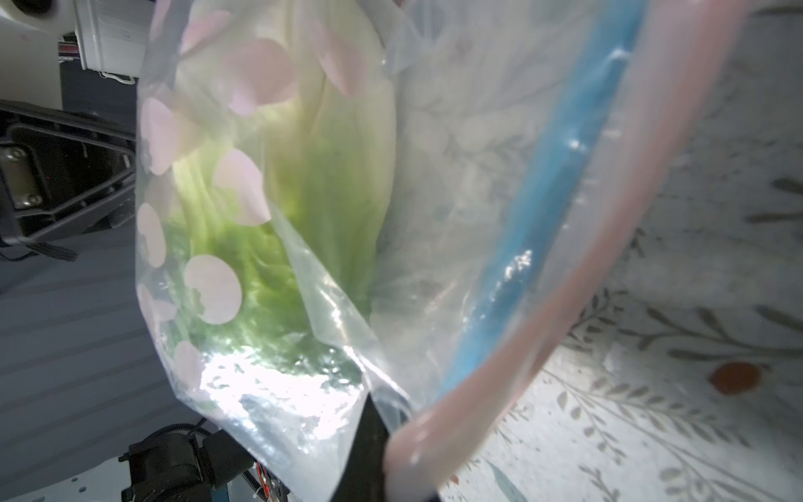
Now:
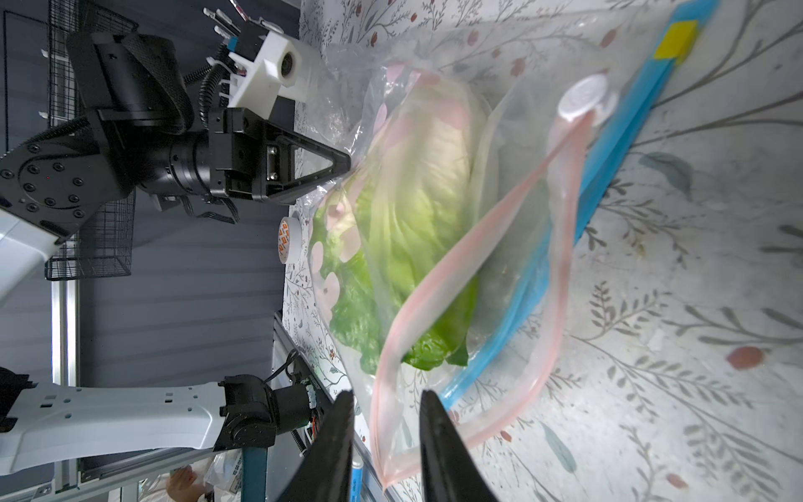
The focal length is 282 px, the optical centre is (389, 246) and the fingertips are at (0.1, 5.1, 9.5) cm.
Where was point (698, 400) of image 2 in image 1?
[675, 435]
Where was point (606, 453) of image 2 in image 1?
[567, 499]
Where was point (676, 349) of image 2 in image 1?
[641, 368]
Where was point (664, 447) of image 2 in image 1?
[637, 495]
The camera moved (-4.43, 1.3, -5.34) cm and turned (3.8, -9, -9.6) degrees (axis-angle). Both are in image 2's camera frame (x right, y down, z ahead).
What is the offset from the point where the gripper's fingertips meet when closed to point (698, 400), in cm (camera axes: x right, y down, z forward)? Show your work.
Match in image 1: (675, 435)
Lens distortion: small
Corrected for the turn = (675, 435) rotated by (-3.8, 9, 9.6) degrees = (756, 569)
Shift in y = 569 - 400 = 169 px
Pixels from centre = 569 - 246 = 323 px
Depth = (focal length · move down - pixels from centre · move ahead) / shift = (282 · 1.3 - 323 · (-5.34)) / 169 = (366.6 - (-1724.82)) / 169 = 2091.42 / 169 = 12.4 cm
Right of the camera ≈ 13.7 cm
Down from the camera ≈ 6.3 cm
From the fingertips = (right, down, depth) - fingertips = (13.7, 6.3, 12.4) - (0.1, 5.1, 9.5) = (13.6, 1.2, 2.9) cm
If I closed now, would that point be between the fingertips? no
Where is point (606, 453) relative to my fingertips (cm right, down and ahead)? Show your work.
Match in image 1: (567, 499)
Lens distortion: small
Corrected for the turn = (567, 499) rotated by (-3.8, 9, 9.6) degrees = (595, 604)
Shift in y = 604 - 453 = 151 px
Pixels from centre = 604 - 246 = 358 px
Depth = (focal length · move down - pixels from centre · move ahead) / shift = (282 · 1.3 - 358 · (-5.34)) / 151 = (366.6 - (-1911.72)) / 151 = 2278.32 / 151 = 15.1 cm
Right of the camera ≈ 11.7 cm
Down from the camera ≈ 10.4 cm
From the fingertips = (right, down, depth) - fingertips = (11.7, 10.4, 15.1) - (0.1, 5.1, 9.5) = (11.6, 5.3, 5.6) cm
If I closed now, would that point be between the fingertips? no
